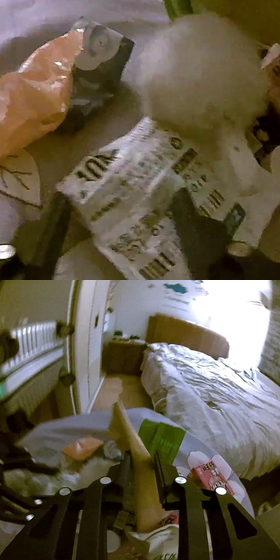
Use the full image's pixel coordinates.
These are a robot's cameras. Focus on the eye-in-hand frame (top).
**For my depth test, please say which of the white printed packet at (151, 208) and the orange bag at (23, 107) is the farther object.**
The orange bag.

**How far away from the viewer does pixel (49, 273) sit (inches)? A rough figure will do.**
Around 3 in.

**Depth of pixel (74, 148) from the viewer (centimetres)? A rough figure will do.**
Around 16 cm.

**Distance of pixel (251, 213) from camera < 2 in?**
No.

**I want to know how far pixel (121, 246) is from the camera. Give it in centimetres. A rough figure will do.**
Around 10 cm.

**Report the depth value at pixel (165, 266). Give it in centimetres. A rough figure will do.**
Around 10 cm.

